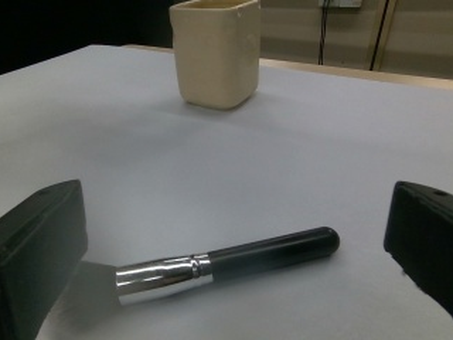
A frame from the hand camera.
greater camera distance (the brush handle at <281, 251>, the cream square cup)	The cream square cup
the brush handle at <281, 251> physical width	0.6 inches
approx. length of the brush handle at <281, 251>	3.1 inches
